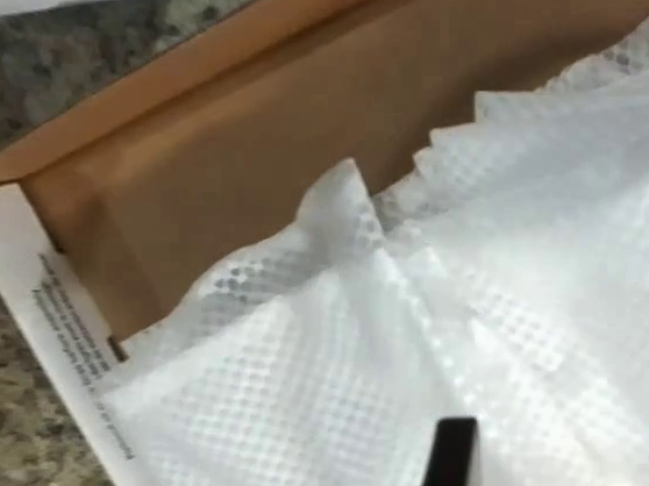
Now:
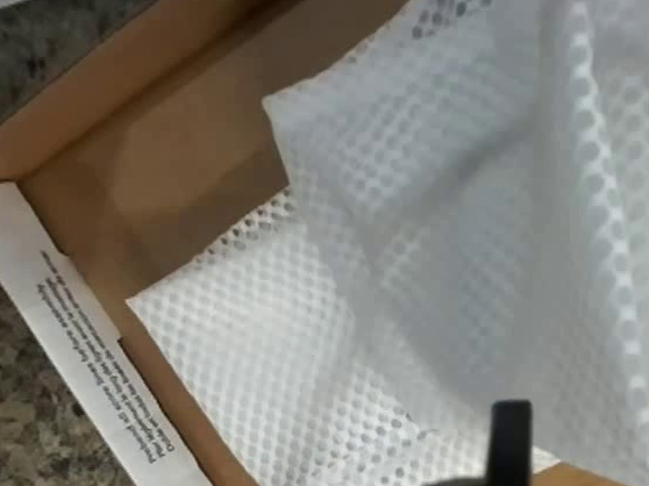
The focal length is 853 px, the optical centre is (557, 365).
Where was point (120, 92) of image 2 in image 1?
[117, 118]
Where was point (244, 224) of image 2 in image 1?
[222, 270]
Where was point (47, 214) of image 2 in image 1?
[47, 214]
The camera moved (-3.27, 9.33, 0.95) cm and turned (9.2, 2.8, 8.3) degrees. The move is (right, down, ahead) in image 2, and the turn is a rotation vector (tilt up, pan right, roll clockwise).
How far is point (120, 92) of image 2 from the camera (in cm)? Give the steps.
Match in image 1: (117, 118)
Lens distortion: small
With the camera's turn undone = (117, 118) rotated by (-9.2, -2.8, -8.3) degrees = (54, 324)
Parallax in y = 324 - 92 = 232 px
Pixels from centre = 324 - 365 = -41 px
Depth = (focal length · move down - pixels from centre · move ahead) / parallax = (853 · 9.33 - (-41) · 0.95) / 232 = (7958.49 - (-38.95)) / 232 = 7997.44 / 232 = 34.5 cm
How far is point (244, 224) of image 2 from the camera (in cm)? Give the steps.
Match in image 1: (222, 270)
Lens distortion: small
With the camera's turn undone = (222, 270) rotated by (-9.2, -2.8, -8.3) degrees = (173, 460)
Parallax in y = 460 - 224 = 236 px
Pixels from centre = 460 - 365 = 95 px
Depth = (focal length · move down - pixels from centre · move ahead) / parallax = (853 · 9.33 - 95 · 0.95) / 236 = (7958.49 - 90.25) / 236 = 7868.24 / 236 = 33.3 cm
